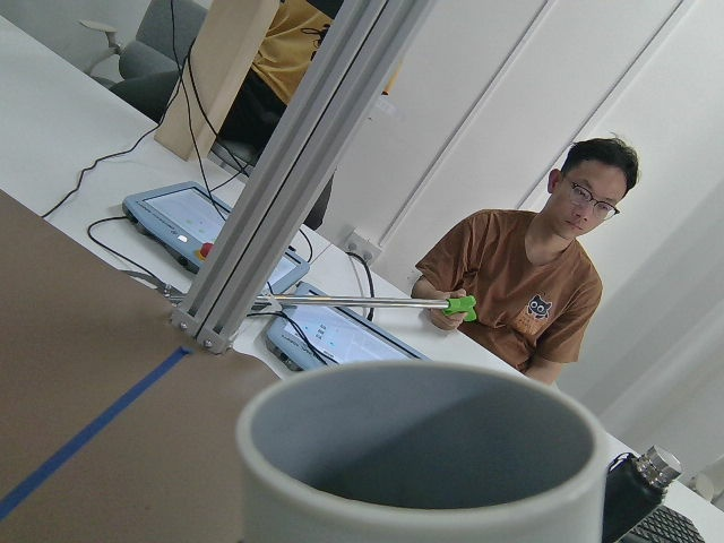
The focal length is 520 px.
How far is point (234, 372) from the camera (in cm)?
56.0
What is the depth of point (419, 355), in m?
0.97
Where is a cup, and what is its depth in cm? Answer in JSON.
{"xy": [421, 451], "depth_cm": 15.8}
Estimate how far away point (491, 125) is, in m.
2.27
